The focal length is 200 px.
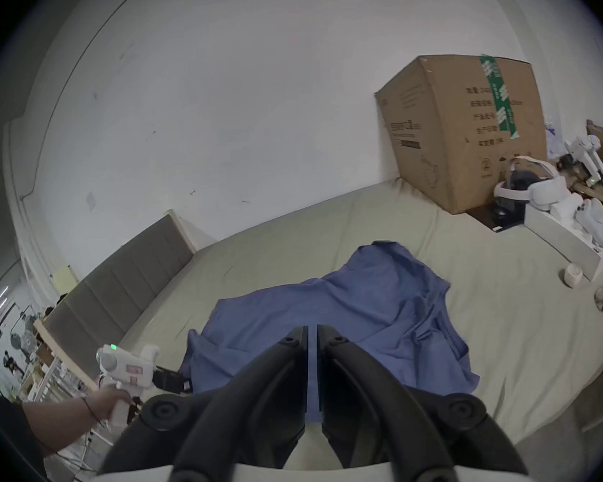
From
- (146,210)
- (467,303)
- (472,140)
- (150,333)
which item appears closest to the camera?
(467,303)

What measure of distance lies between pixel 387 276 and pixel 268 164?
0.958m

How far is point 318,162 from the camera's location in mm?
1093

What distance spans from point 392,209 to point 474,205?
1.011ft

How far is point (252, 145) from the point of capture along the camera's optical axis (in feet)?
3.549

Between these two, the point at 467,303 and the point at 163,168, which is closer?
the point at 467,303

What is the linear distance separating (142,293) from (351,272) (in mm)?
1137

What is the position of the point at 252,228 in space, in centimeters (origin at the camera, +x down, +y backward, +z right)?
(-7.6, -126.4, -30.6)

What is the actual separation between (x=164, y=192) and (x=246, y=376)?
1621mm

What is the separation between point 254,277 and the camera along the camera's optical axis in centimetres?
69.3

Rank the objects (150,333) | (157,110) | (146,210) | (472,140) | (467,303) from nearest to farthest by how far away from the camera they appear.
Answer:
(467,303)
(472,140)
(150,333)
(157,110)
(146,210)

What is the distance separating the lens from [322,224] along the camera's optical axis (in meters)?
0.860

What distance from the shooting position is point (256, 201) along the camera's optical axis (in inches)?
48.90

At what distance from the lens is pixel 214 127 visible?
3.431 feet

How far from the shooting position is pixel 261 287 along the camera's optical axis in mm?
620

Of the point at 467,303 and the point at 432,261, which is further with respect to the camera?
the point at 432,261

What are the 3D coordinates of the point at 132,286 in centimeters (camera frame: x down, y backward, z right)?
(24.6, -86.2, -93.8)

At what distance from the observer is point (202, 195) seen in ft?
4.124

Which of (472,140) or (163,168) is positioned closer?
(472,140)

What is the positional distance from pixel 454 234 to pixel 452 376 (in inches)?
15.42

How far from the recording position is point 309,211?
1.094 metres

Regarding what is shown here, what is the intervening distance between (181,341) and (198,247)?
41.81 inches

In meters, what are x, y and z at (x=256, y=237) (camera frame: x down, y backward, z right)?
(-0.017, -1.073, -0.242)
